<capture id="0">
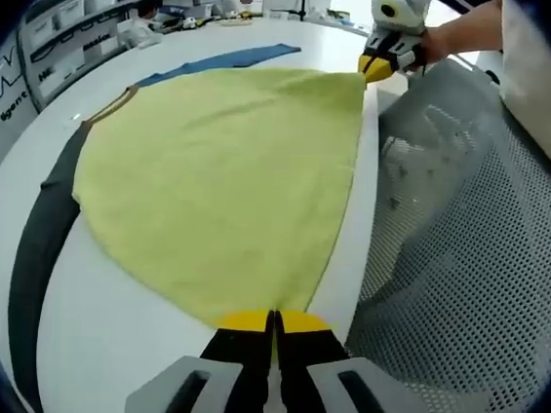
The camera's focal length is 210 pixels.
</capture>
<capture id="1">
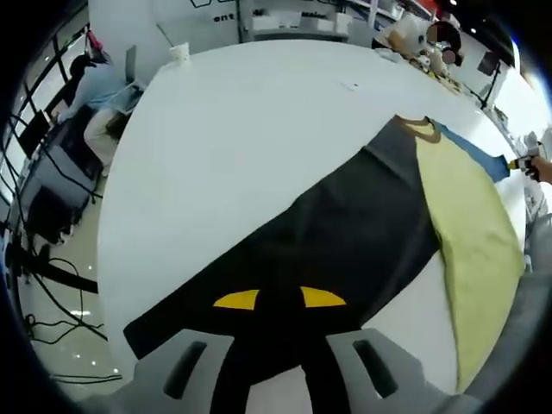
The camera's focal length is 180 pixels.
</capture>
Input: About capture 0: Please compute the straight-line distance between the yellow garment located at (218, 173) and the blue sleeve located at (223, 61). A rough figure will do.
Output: 35 cm
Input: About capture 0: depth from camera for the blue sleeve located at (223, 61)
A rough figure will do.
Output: 36 cm
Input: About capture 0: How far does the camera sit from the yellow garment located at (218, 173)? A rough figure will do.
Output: 18 cm
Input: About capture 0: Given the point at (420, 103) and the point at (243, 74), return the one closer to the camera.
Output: the point at (420, 103)
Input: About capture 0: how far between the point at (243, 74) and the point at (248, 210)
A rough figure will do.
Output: 29 cm
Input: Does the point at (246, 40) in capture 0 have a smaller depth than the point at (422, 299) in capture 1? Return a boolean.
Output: false
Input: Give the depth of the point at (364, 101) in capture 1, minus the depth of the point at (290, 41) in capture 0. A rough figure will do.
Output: -28 cm
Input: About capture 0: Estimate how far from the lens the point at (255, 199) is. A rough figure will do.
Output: 17 cm
